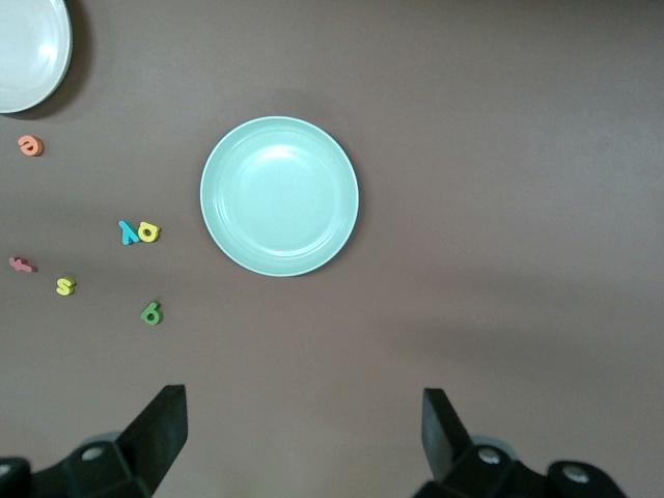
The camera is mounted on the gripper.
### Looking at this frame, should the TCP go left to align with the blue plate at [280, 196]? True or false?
true

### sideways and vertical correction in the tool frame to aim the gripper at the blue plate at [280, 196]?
2.2 in left, then 3.5 in up

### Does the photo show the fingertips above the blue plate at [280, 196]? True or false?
false

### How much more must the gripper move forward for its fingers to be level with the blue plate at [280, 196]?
~14.5 in

